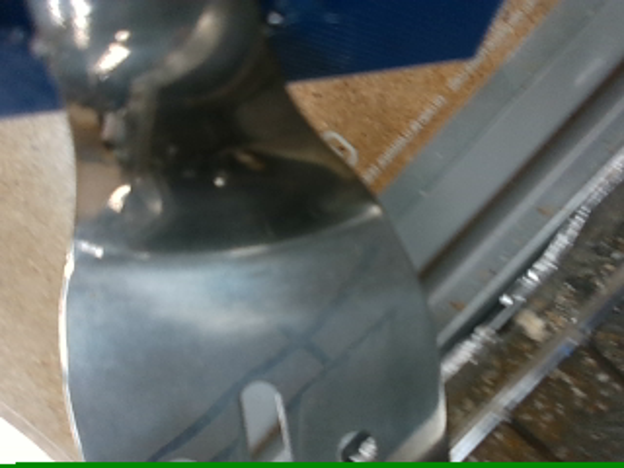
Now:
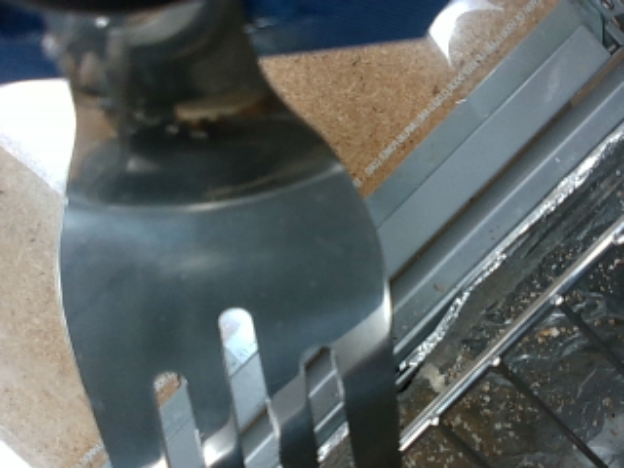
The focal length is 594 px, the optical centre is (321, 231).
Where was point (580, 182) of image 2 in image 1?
out of view
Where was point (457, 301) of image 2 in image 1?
[567, 224]
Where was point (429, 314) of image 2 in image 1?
[534, 242]
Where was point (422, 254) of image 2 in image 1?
[518, 175]
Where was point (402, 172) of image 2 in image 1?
[491, 83]
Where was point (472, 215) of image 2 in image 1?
[579, 126]
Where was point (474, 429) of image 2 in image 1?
[576, 383]
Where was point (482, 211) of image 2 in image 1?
[591, 120]
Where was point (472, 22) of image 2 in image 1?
out of view
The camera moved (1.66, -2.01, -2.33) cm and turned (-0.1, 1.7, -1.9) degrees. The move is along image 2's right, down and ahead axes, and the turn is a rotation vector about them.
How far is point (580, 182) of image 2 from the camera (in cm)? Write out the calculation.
In image 1: out of view, so can't triangulate
Estimated depth ~ 17.1 cm
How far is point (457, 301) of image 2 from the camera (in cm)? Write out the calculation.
In image 1: (567, 224)
Lens distortion: small
Without the rotation = (567, 224) rotated by (0.1, -1.7, 1.9) degrees = (547, 231)
Parallax in x = 547 - 457 = 90 px
Pixels from centre = 547 - 321 = 226 px
Depth = (focal length * move right - pixels from centre * move ahead) / parallax = (594 * 1.66 - 226 * (-2.33)) / 90 = (986.04 - (-526.58)) / 90 = 1512.62 / 90 = 16.8 cm
